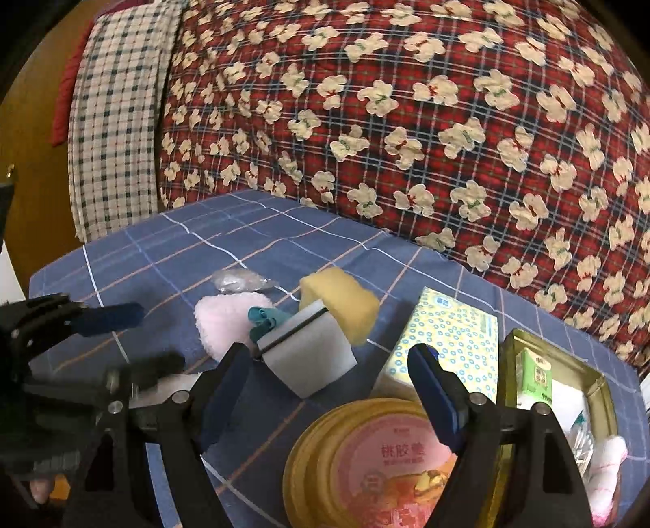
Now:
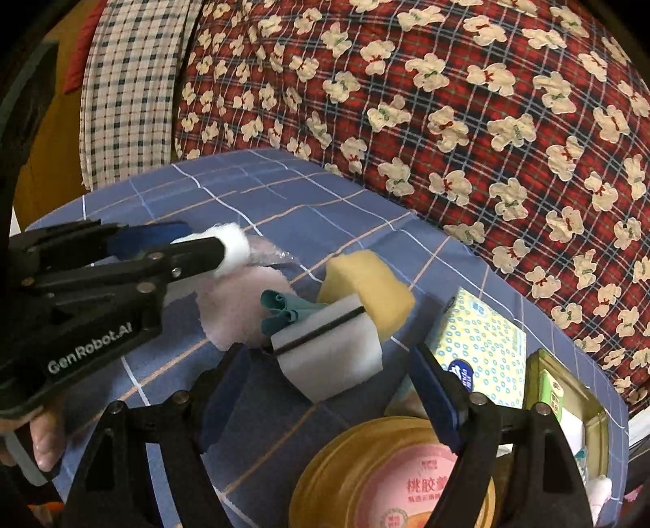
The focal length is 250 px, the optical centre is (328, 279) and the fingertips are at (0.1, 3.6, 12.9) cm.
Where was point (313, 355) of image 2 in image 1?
[292, 351]
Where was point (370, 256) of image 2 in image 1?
[337, 272]
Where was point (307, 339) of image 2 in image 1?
[284, 339]
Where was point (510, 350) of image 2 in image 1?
[478, 332]
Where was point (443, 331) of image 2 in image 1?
[408, 324]
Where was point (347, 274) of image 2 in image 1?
[317, 289]
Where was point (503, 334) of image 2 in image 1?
[469, 320]
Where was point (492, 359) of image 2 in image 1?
[458, 341]
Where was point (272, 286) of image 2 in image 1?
[257, 306]
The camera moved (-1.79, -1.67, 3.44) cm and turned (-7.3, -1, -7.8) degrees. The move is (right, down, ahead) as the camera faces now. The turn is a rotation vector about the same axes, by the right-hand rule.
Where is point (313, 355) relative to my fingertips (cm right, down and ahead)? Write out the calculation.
Match in image 1: (292, 351)
Lens distortion: small
With the camera's turn undone = (292, 351) rotated by (7.3, 1, 7.8) degrees = (290, 312)
Disparity in y = 312 - 355 = -43 px
Pixels from centre = 312 - 279 = 33 px
Depth = (focal length * move down - pixels from centre * move ahead) / disparity = (250 * (-1.67) - 33 * 3.44) / (-43) = (-417.5 - 113.52) / (-43) = -531.02 / (-43) = 12.3 cm
Right of the camera = (x - centre x) * depth / focal length = (313 - 328) * 12.3 / 250 = -0.7 cm
Down from the camera = (y - centre y) * depth / focal length = (355 - 279) * 12.3 / 250 = 3.7 cm
From the fingertips = (right, down, depth) - fingertips = (-0.7, 3.7, 12.3) - (0.1, 3.6, 12.9) = (-0.8, 0.1, -0.6) cm
Between the fingers? yes
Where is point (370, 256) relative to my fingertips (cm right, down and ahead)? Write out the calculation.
Match in image 1: (337, 272)
Lens distortion: small
With the camera's turn undone = (337, 272) rotated by (7.3, 1, 7.8) degrees = (345, 242)
Disparity in x = 345 - 370 = -25 px
Pixels from centre = 345 - 328 = 17 px
Depth = (focal length * move right - pixels from centre * move ahead) / disparity = (250 * (-1.79) - 17 * 3.44) / (-25) = (-447.5 - 58.48) / (-25) = -505.98 / (-25) = 20.2 cm
Right of the camera = (x - centre x) * depth / focal length = (370 - 328) * 20.2 / 250 = 3.4 cm
Down from the camera = (y - centre y) * depth / focal length = (256 - 279) * 20.2 / 250 = -1.9 cm
From the fingertips = (right, down, depth) - fingertips = (3.4, -1.9, 20.2) - (0.1, 3.6, 12.9) = (3.3, -5.5, 7.3) cm
Between the fingers? no
